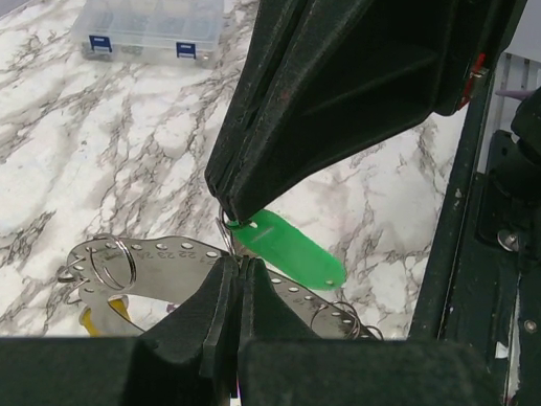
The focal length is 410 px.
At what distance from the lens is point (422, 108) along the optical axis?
14.5 centimetres

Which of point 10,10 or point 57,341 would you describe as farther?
point 10,10

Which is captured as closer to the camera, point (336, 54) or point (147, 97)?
point (336, 54)

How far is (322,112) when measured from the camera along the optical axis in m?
0.129

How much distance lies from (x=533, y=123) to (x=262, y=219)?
15.13 inches

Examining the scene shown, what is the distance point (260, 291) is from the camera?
107 millimetres

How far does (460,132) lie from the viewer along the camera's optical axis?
57.0 cm

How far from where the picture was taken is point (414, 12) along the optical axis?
0.408 ft

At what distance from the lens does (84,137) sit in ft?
1.624

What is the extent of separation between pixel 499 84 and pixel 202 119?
0.465 m

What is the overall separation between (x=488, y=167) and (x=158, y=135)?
41.9 centimetres

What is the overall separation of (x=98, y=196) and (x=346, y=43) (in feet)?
1.278

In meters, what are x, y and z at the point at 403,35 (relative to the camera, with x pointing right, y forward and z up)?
(0.042, 0.132, 0.053)

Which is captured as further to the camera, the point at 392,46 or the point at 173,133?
the point at 173,133

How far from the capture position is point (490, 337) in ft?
1.277

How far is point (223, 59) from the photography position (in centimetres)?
62.2

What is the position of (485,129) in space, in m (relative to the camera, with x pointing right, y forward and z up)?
(0.300, 0.580, 0.103)
